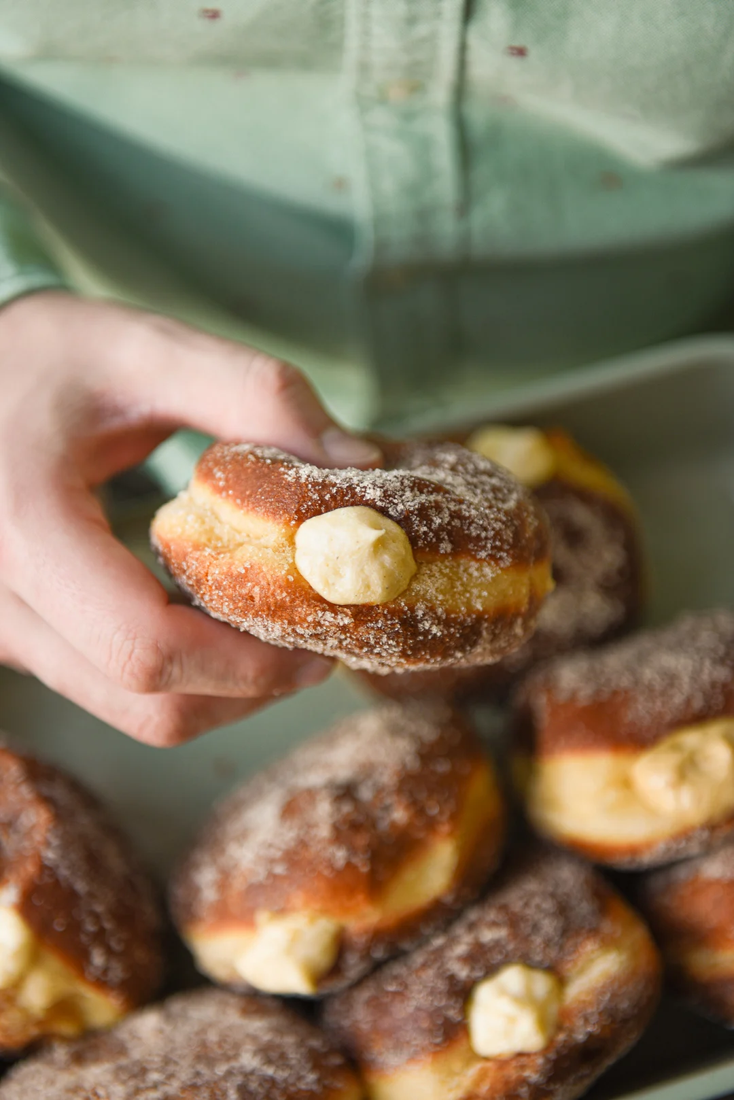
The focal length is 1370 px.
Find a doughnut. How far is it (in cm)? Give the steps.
Location: (362, 553)
Opposite edges: (151, 530), (547, 573)
Apparent size = sqrt((547 - 151)**2 + (573 - 530)**2) = 398 px
Actual size ~ 8.9 cm
Distance from the camera = focal length * actual size / apparent size = 1370 * 8.9 / 398 = 30.6 cm
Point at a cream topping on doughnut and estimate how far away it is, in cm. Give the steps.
Location: (355, 555)
Opposite edges: (296, 542), (415, 570)
Apparent size = sqrt((415 - 296)**2 + (570 - 542)**2) = 122 px
Actual size ~ 2.6 cm
Distance from the camera = focal length * actual size / apparent size = 1370 * 2.6 / 122 = 29.2 cm
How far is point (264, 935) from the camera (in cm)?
38.1
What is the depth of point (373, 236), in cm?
40.6
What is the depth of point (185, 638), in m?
0.32
